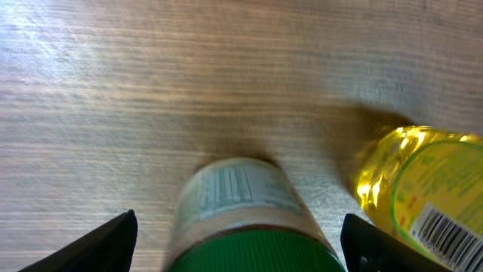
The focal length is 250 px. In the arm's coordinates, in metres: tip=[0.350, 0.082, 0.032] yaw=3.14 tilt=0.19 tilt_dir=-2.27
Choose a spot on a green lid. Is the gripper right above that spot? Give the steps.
Green lid: at (255, 253)
Going straight down, the gripper lands at: (229, 176)
Offset right in the image ≈ 0.002 m
Offset up in the image ≈ 0.007 m (measured in the arm's xy plane; from this camera angle, the point appears below the landing spot)
Image right, in the arm's axes = (cos(yaw), sin(yaw)) = (cos(3.14), sin(3.14)) = (-1.000, 0.002)
Image up, in the arm's axes = (-sin(yaw), cos(yaw)) = (-0.002, -1.000)
Move = offset right * image right + offset up * image up = 0.002 * (-1.000, 0.002) + 0.007 * (-0.002, -1.000) = (-0.002, -0.007) m
Target = tip + move = (0.350, 0.082) + (-0.002, -0.007) = (0.348, 0.075) m
Distance to move = sqrt((-0.002)^2 + (-0.007)^2) = 0.007 m
Lined up (within 0.02 m)? 0.007 < 0.02, so yes
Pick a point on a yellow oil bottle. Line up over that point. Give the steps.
Yellow oil bottle: at (423, 190)
Going straight down, the gripper lands at: (229, 176)
Offset right in the image ≈ 0.078 m
Offset up in the image ≈ 0.009 m (measured in the arm's xy plane; from this camera angle, the point appears below the landing spot)
Image right, in the arm's axes = (cos(yaw), sin(yaw)) = (cos(3.14), sin(3.14)) = (-1.000, 0.002)
Image up, in the arm's axes = (-sin(yaw), cos(yaw)) = (-0.002, -1.000)
Move = offset right * image right + offset up * image up = 0.078 * (-1.000, 0.002) + 0.009 * (-0.002, -1.000) = (-0.078, -0.009) m
Target = tip + move = (0.350, 0.082) + (-0.078, -0.009) = (0.272, 0.073) m
Distance to move = sqrt((-0.078)^2 + (-0.009)^2) = 0.079 m
Lined up already (within 0.02 m)? 0.079 >= 0.02, so no
